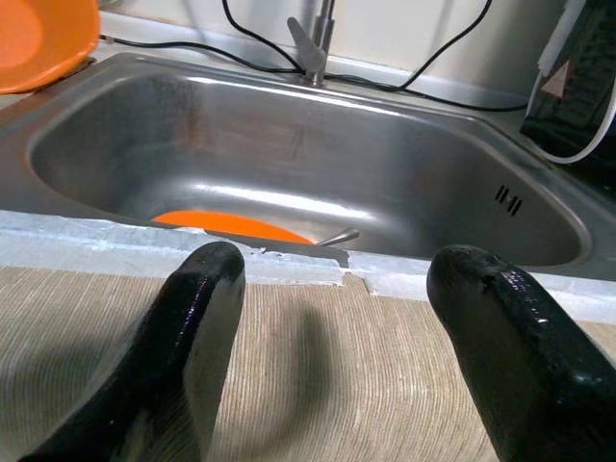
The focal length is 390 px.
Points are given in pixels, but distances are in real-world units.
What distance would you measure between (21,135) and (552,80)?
1.940 ft

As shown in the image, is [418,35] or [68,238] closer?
[68,238]

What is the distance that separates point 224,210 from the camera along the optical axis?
1.826 ft

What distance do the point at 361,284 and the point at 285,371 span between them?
0.065 m

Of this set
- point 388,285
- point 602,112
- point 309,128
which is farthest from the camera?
point 309,128

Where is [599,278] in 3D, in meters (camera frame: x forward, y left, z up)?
(0.251, -0.193, -0.035)

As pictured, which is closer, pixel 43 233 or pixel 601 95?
pixel 43 233

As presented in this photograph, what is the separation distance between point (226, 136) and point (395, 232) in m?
0.291

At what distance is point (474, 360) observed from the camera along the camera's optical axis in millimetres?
82

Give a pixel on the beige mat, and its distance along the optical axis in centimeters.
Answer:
(317, 367), 15.0 centimeters

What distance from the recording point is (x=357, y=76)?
623 millimetres

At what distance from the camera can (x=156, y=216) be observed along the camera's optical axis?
1.682 ft

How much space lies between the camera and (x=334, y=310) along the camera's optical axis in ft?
0.578

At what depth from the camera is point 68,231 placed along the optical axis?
192 millimetres

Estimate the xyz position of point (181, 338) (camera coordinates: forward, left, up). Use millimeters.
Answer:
(63, 20, -18)

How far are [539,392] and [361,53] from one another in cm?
63.4

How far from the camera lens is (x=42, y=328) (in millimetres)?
142

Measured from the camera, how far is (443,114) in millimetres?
574
